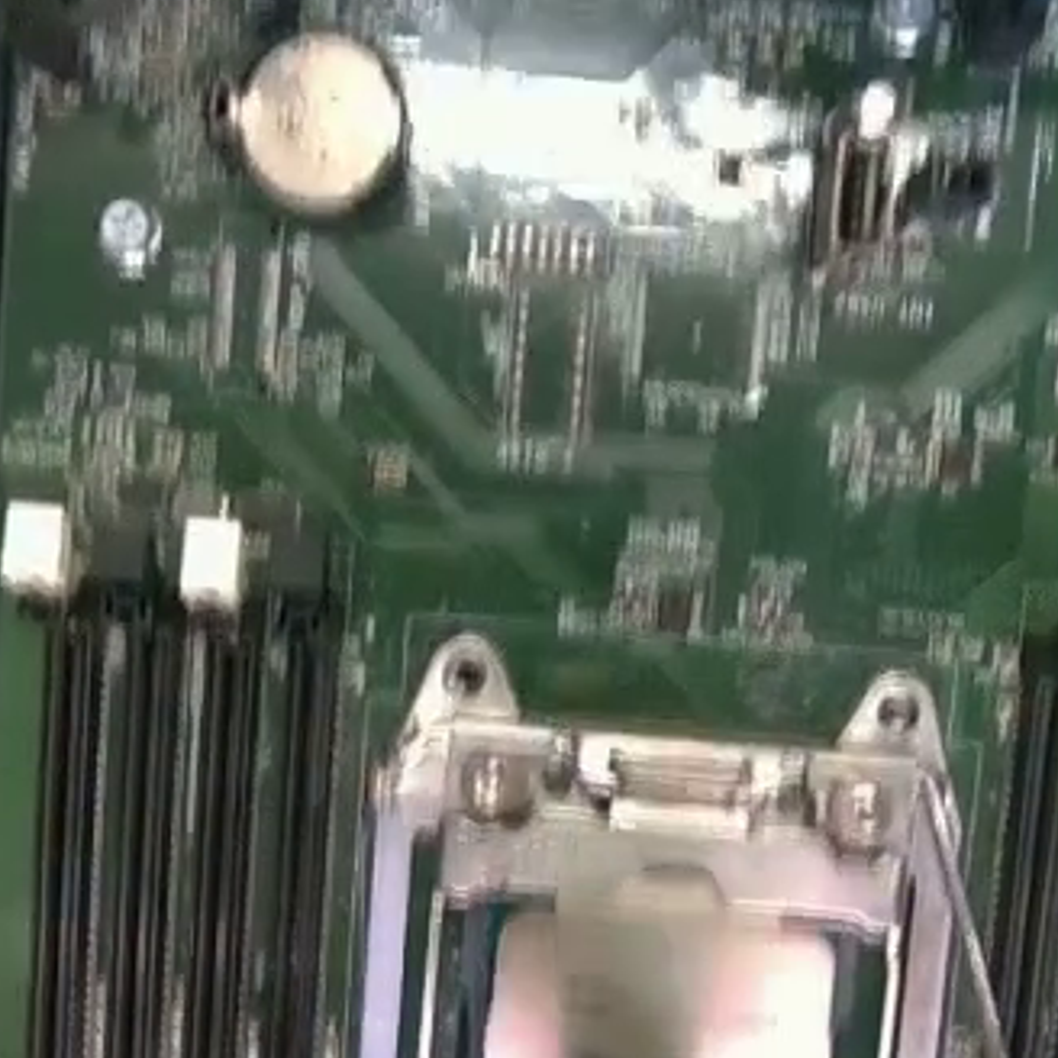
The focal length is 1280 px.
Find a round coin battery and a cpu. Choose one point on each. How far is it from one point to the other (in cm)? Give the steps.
Round coin battery: pixel (317, 124), depth ≈ 15.6 cm
Cpu: pixel (672, 1004), depth ≈ 16.3 cm
Offset across the image ≈ 11.8 cm
Depth offset = 16.3 − 15.6 = 0.7 cm
Straight-line distance = √(offset across the image² + depth offset²) = √(11.8² + 0.7²) = 11.8 cm
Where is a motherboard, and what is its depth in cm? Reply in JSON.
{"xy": [591, 375], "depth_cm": 16.5}
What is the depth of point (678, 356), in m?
0.17
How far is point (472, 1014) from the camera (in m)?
0.17
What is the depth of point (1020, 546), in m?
0.17
